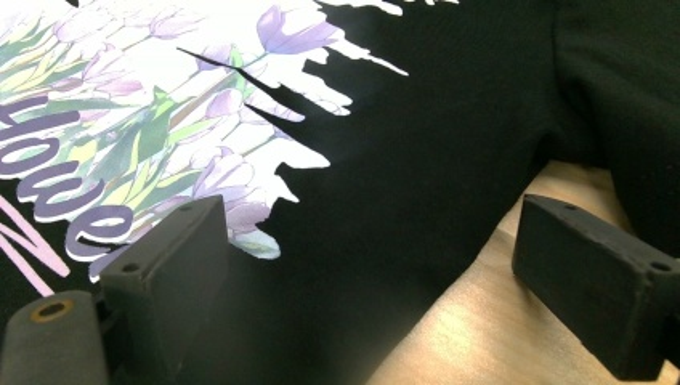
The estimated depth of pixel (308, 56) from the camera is 13.9cm.
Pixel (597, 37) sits 13.2cm from the camera.
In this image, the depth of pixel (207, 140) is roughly 12.0cm.
